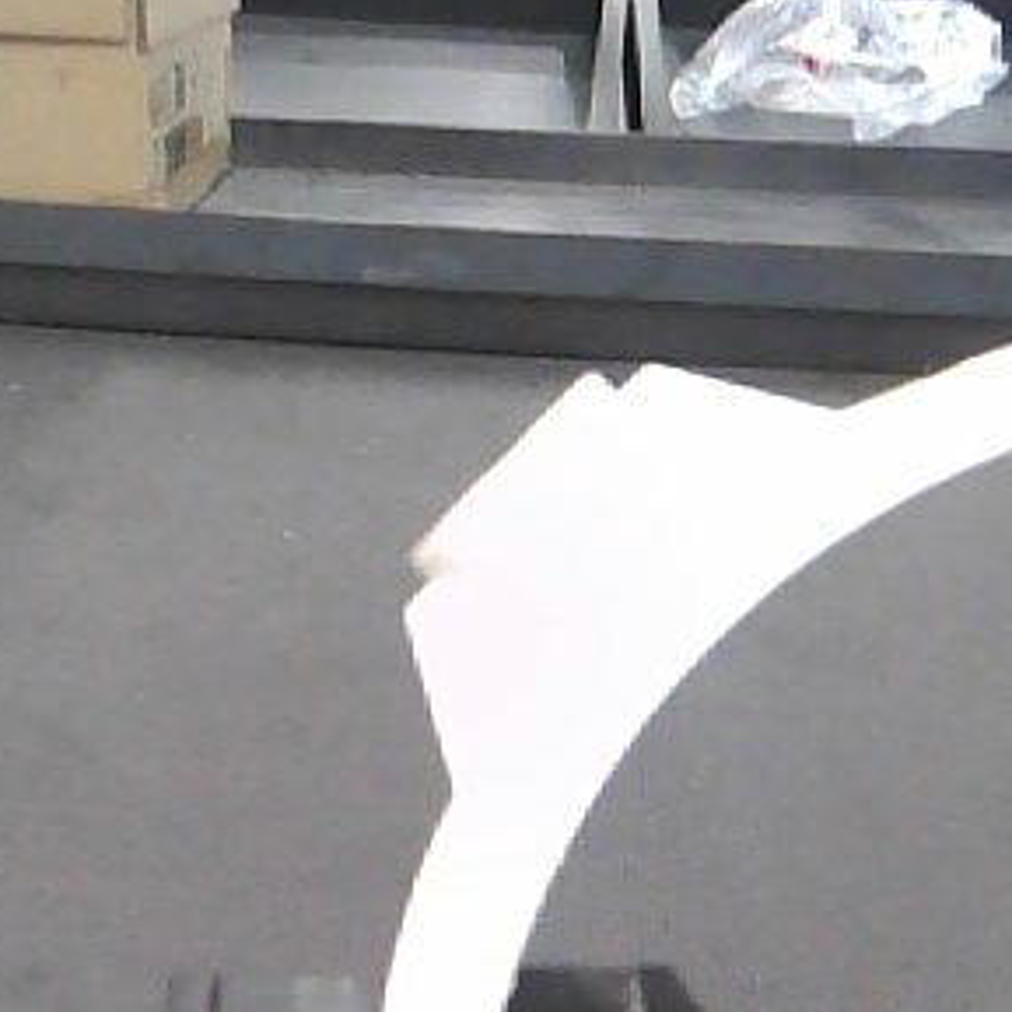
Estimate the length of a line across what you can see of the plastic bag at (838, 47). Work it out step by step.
Real size ≈ 28.3 cm
Opposite edges: (715, 33), (1007, 68)
Apparent size = √((1007 − 715)² + (68 − 33)²) = 294 px
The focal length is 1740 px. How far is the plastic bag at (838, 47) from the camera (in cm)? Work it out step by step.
Distance from the camera = focal length × real size / apparent size = 1740 × 28.3 / 294 = 167.5 cm
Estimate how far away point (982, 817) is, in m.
0.68
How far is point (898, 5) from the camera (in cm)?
172.8
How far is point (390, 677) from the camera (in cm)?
74.7
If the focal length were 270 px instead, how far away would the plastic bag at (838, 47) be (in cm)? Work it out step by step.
Distance from the camera = focal length × real size / apparent size = 270 × 28.3 / 294 = 26.0 cm
